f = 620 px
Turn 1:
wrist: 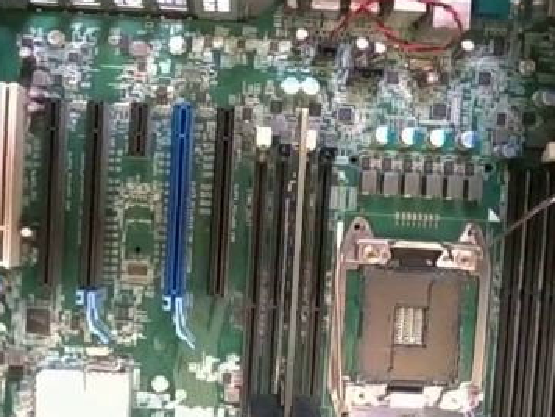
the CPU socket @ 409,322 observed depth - 303 mm.
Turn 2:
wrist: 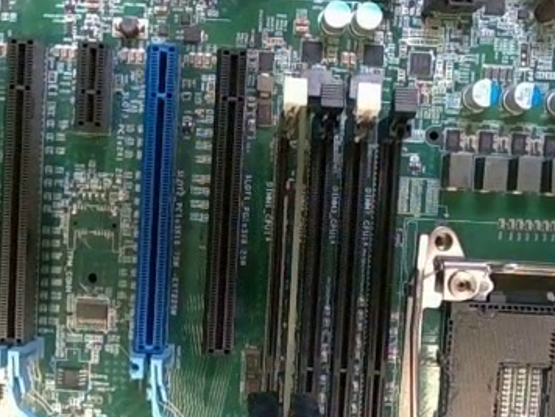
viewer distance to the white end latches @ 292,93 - 171 mm.
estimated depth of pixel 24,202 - 173 mm.
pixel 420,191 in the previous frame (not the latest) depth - 302 mm.
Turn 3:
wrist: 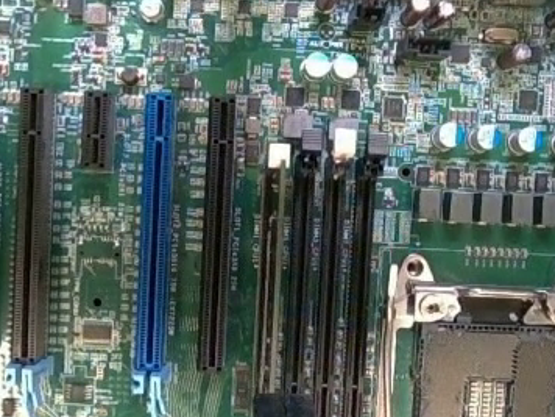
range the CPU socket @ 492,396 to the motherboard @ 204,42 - 154 mm.
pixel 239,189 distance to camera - 206 mm.
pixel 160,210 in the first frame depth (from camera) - 293 mm.
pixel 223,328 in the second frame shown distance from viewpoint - 180 mm.
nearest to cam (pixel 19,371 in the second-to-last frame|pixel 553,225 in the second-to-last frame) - Pixel 19,371 in the second-to-last frame.
